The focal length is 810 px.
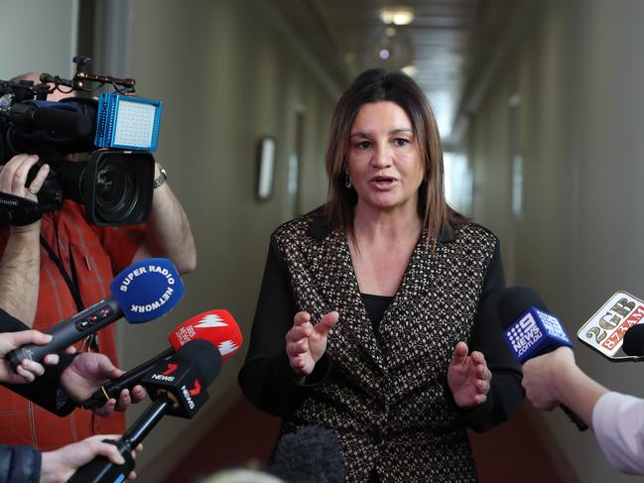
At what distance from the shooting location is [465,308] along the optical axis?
1704mm

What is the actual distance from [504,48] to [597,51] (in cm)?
461

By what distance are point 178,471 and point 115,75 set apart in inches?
78.9

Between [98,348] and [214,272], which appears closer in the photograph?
[98,348]

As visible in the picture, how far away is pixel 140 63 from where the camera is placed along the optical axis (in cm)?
353

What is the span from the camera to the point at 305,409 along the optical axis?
1670 millimetres

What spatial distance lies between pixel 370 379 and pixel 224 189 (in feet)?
12.2

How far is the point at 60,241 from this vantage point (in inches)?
71.9

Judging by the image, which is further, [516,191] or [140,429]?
[516,191]

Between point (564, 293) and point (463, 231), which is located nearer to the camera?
point (463, 231)

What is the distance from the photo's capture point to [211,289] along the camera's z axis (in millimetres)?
4953

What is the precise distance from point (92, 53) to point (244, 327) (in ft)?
10.1

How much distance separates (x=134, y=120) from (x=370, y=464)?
2.72ft

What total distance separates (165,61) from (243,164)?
192 centimetres

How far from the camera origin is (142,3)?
3549 millimetres

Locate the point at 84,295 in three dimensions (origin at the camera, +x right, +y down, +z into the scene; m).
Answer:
(-0.53, 0.12, 1.80)

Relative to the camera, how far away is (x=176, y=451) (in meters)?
4.26

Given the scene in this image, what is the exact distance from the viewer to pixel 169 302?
1.26 metres

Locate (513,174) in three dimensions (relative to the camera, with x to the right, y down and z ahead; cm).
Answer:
(178, -63, 753)

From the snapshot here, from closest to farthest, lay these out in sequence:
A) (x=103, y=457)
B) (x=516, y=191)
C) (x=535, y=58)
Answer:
(x=103, y=457), (x=535, y=58), (x=516, y=191)

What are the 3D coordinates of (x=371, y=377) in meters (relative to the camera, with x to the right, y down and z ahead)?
(0.10, 0.28, 1.64)

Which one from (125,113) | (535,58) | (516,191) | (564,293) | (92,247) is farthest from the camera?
(516,191)

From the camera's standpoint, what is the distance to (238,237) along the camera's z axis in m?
5.73
